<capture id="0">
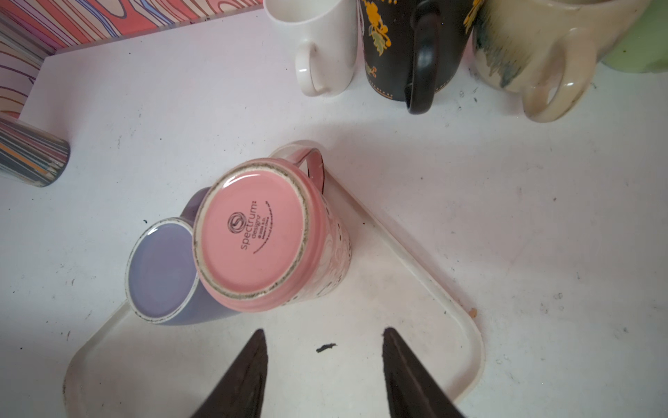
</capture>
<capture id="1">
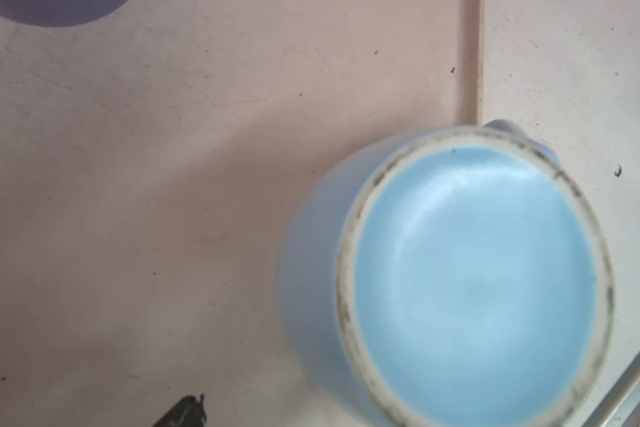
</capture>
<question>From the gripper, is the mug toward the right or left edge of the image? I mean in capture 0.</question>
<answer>right</answer>
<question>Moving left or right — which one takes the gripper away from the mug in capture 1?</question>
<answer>left</answer>
